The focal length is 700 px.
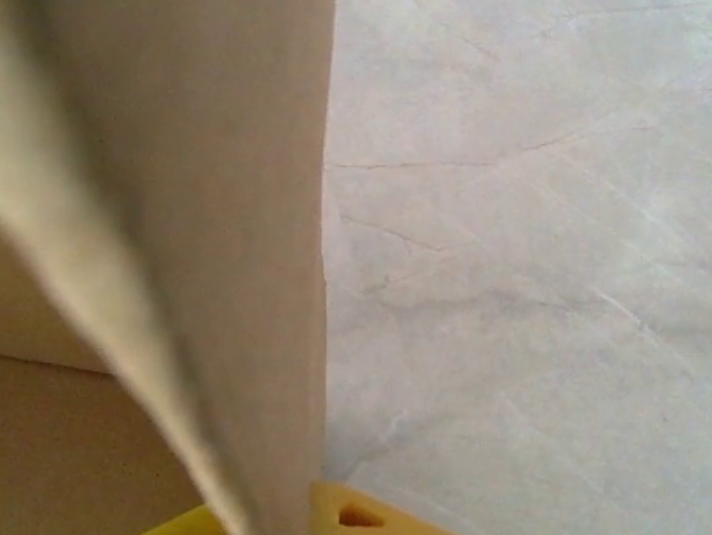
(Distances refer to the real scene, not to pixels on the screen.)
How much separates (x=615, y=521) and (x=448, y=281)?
6.2 centimetres

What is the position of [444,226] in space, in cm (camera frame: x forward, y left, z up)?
(17.9, -2.2, 1.0)

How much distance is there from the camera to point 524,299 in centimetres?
16.8

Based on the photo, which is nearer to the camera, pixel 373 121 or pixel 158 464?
pixel 158 464

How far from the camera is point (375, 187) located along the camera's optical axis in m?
0.186

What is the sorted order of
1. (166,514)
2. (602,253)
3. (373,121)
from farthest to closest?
(373,121) → (602,253) → (166,514)

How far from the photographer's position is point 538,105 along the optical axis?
191 mm

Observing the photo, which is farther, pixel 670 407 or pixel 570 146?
pixel 570 146

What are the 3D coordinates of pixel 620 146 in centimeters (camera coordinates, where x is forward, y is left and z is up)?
(18.3, -6.6, 3.0)

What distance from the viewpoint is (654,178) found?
0.178m

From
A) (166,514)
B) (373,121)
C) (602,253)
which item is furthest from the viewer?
(373,121)

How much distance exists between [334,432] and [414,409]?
0.062 ft

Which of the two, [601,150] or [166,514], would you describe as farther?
[601,150]

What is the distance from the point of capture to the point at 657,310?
0.164 metres

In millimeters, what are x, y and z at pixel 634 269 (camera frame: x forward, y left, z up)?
(169, -64, 0)

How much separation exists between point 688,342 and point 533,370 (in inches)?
1.31

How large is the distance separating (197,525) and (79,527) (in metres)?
0.089

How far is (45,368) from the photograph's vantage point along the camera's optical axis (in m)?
0.166

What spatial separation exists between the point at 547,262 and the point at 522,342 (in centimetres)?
2.1

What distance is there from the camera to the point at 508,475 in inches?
6.00

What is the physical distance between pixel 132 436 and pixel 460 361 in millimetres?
78

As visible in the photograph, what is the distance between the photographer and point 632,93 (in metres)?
0.189

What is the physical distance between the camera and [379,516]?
0.081 meters
